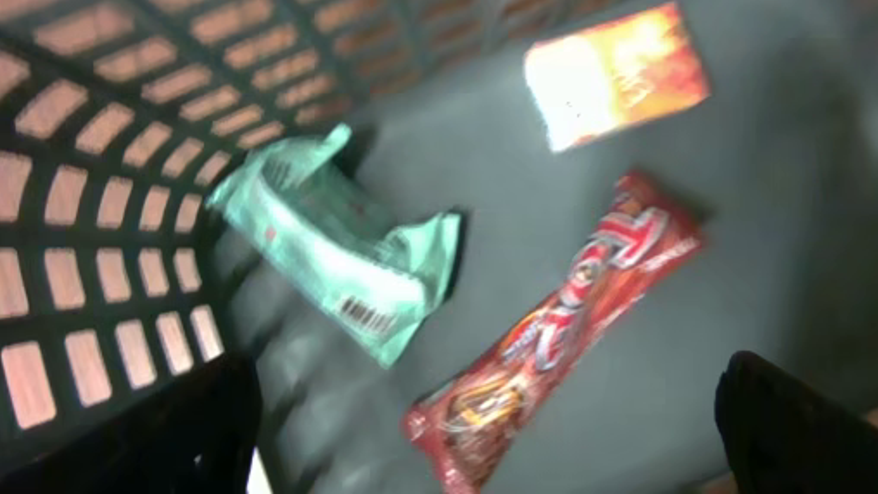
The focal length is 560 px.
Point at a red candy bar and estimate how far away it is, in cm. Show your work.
Position in the image: (464, 424)
Edge pixels: (433, 462), (671, 202)
Span in the image = √((671 - 433)² + (462 - 202)²) = 352 px
Real span ≈ 16.7 cm
Depth = focal length · real span / span in the image = 560 · 16.7 / 352 = 26.6 cm
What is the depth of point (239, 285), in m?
0.288
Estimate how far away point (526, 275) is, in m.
0.285
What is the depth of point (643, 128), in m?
0.291
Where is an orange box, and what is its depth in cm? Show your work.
Position in the image: (616, 76)
Edge pixels: (535, 101), (693, 48)
Span in the image = √((693 - 535)² + (101 - 48)²) = 167 px
Real span ≈ 8.0 cm
Depth = focal length · real span / span in the image = 560 · 8.0 / 167 = 26.8 cm
